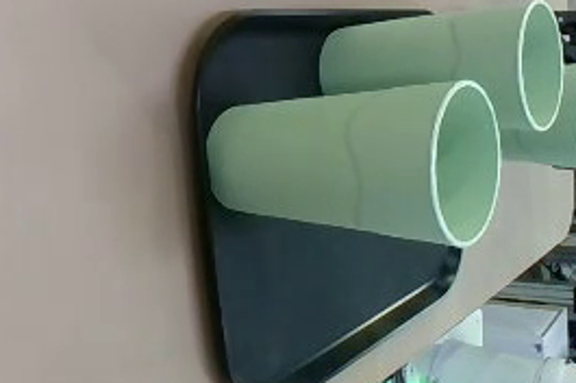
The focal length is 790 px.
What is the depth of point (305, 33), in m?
0.539
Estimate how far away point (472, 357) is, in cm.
106.1
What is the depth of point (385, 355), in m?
0.661
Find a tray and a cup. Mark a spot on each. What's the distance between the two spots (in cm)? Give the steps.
Tray: pixel (305, 294), depth ≈ 55.2 cm
Cup: pixel (505, 51), depth ≈ 47.1 cm
Offset across the image ≈ 20.3 cm
Depth offset = 55.2 − 47.1 = 8.1 cm
Straight-line distance = √(offset across the image² + depth offset²) = √(20.3² + 8.1²) = 21.9 cm
